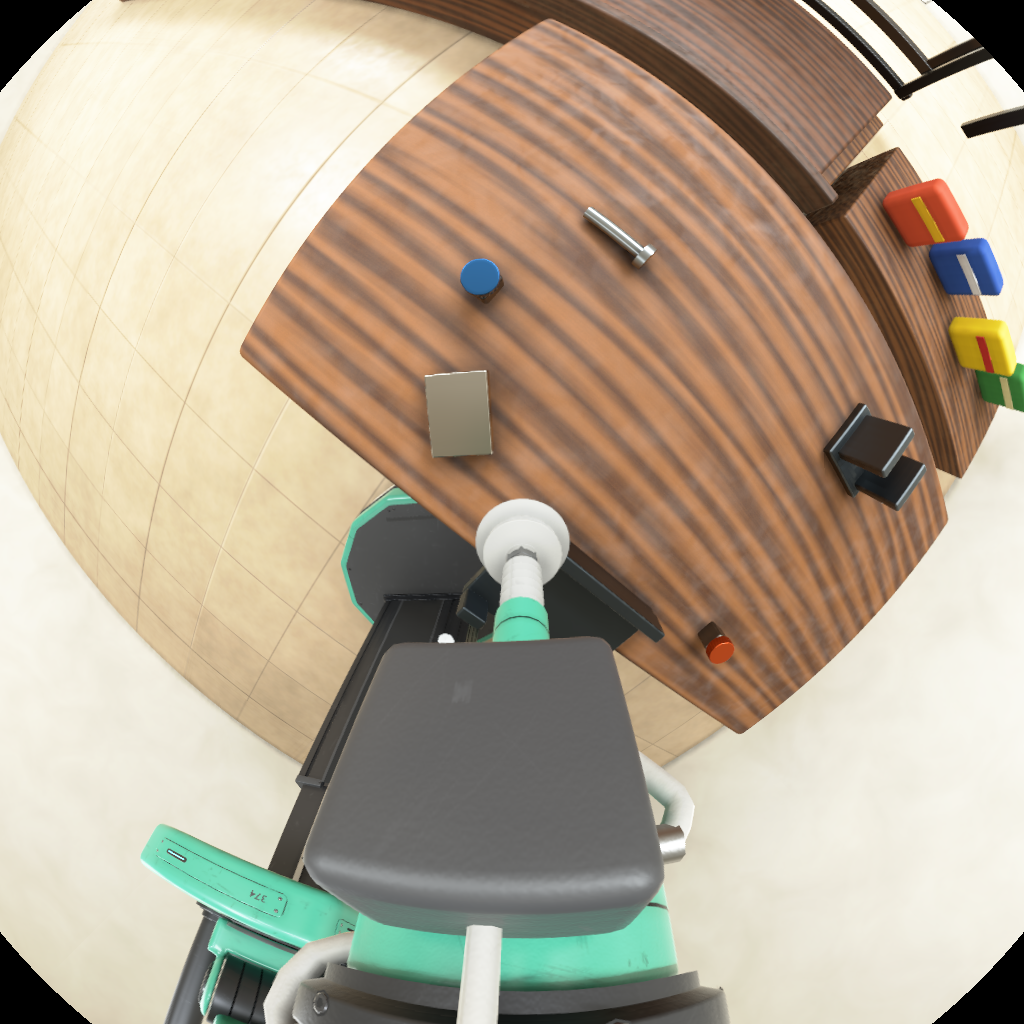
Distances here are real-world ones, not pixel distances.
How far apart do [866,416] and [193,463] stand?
6.616ft

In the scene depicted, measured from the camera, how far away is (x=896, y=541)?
47.2 centimetres

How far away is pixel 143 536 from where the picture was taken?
56.09 inches

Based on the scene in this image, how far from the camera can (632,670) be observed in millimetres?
1555

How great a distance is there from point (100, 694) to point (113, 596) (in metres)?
0.66

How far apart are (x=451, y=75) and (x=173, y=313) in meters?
1.37

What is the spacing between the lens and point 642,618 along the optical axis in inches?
17.71

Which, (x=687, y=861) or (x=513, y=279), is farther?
(x=687, y=861)

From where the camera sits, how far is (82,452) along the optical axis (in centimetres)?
126.6

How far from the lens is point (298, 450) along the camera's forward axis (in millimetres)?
1254

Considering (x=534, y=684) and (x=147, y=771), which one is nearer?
(x=534, y=684)

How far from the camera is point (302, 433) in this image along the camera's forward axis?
1.23 metres

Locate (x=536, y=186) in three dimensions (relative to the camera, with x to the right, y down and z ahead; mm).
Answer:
(27, -357, 336)

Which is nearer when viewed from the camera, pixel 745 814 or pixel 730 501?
pixel 730 501

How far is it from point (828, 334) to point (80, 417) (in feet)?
9.44

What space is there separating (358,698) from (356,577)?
1.480 feet

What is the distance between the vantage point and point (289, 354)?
1.345ft

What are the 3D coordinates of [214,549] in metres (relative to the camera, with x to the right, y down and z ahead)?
(-1.316, 0.166, 1.421)

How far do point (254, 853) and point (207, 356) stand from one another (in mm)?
2507

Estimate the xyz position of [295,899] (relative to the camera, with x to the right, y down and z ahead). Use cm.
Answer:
(-22.5, 40.2, 22.8)

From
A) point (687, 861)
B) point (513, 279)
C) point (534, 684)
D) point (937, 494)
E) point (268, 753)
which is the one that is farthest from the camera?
point (268, 753)

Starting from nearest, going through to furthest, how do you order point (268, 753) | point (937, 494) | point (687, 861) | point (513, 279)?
point (513, 279)
point (937, 494)
point (687, 861)
point (268, 753)

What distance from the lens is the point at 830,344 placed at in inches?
14.78
